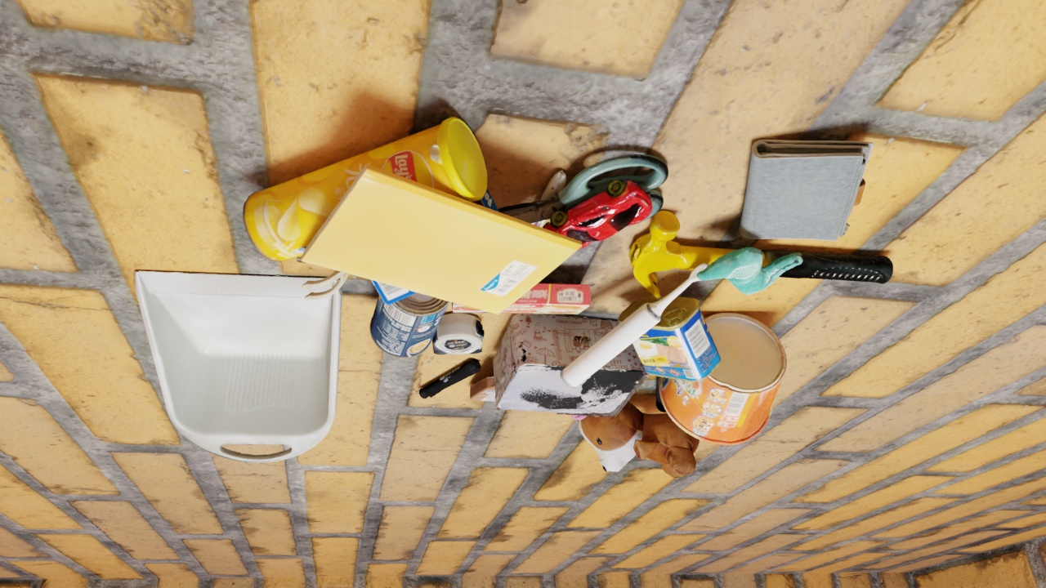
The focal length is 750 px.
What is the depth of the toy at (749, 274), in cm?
77.9
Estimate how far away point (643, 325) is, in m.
0.826
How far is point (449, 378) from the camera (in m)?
1.080
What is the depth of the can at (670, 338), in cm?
88.3
